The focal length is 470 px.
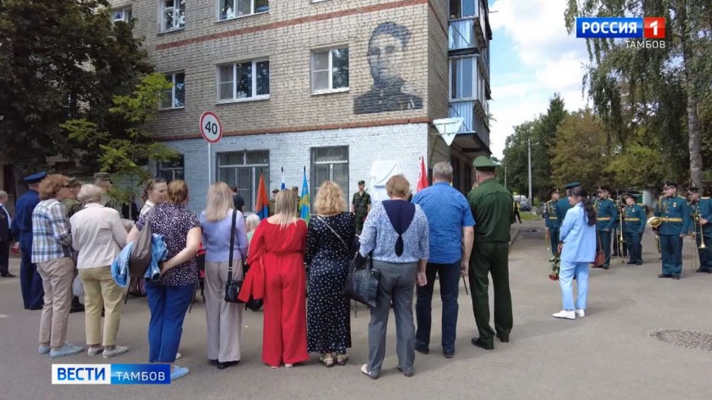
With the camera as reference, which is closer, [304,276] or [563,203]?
[304,276]

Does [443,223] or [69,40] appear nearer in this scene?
[443,223]

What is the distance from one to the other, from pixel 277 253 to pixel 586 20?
1683 centimetres

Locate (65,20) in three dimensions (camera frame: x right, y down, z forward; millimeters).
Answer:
(-8209, -5080, 13305)

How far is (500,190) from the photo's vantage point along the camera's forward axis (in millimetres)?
5434

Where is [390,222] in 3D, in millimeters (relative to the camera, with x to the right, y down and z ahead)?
(332, 218, 4496)

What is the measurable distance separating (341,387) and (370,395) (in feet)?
1.00

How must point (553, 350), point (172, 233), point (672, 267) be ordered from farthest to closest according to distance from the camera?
1. point (672, 267)
2. point (553, 350)
3. point (172, 233)

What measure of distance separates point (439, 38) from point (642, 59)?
31.2ft

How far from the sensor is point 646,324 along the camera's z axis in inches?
245

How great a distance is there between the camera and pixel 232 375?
14.9 feet

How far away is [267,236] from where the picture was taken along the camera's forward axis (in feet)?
15.2

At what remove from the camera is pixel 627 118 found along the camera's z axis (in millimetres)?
22203

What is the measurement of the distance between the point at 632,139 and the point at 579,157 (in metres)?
22.0

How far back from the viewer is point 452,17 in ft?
52.9

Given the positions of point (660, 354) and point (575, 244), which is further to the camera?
point (575, 244)

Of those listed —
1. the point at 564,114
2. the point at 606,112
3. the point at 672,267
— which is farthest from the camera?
the point at 564,114

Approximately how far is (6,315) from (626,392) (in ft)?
26.5

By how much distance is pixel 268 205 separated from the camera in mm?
11797

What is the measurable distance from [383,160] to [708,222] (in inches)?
297

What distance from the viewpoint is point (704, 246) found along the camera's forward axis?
10289mm

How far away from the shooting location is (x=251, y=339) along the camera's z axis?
5.71 meters

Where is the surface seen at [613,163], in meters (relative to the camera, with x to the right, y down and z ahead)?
(21.36, -3.06, 39.12)
